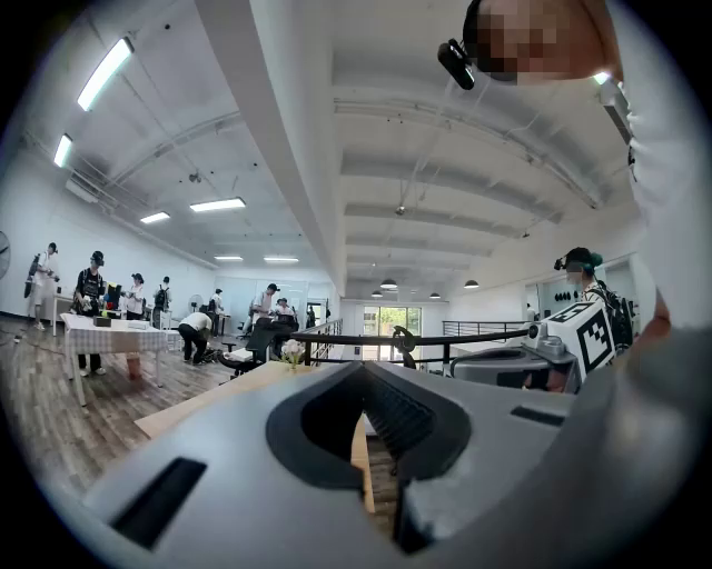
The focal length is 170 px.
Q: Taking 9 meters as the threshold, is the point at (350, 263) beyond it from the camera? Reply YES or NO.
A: NO.
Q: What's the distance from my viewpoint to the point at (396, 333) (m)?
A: About 1.18 meters.
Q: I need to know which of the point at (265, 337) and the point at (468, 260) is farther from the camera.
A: The point at (468, 260).
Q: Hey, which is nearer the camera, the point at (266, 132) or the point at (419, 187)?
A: The point at (266, 132).
